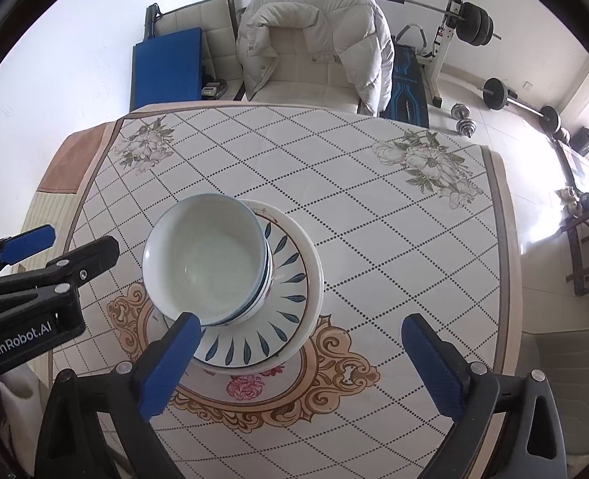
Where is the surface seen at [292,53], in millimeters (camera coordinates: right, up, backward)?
(-13, 703, -739)

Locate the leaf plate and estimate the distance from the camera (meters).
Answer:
[278,293], 0.274 meters

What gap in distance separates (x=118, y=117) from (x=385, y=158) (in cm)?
101.1

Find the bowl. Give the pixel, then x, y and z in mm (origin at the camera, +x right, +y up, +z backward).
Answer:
(206, 257), at (-84, -17, -225)

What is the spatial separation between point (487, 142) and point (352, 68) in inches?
48.70

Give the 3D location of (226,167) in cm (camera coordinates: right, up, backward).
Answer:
(-10.8, 11.3, -36.8)

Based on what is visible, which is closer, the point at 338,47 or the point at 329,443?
the point at 329,443

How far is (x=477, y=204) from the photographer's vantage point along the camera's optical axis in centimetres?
31.4

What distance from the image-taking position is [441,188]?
32.8cm

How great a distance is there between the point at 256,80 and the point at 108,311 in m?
0.932

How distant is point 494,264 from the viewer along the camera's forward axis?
0.920 ft

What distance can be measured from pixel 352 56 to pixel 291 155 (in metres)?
0.607

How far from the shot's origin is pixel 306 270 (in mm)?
255

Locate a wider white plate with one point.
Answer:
(312, 289)

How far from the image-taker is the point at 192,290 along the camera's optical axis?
0.701 ft

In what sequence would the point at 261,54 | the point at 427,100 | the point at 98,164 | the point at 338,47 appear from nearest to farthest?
the point at 98,164 < the point at 338,47 < the point at 261,54 < the point at 427,100

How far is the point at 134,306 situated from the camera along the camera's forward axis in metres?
0.307

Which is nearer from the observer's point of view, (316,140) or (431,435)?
(431,435)

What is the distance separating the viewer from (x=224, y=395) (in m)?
0.260

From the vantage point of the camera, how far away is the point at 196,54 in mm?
709
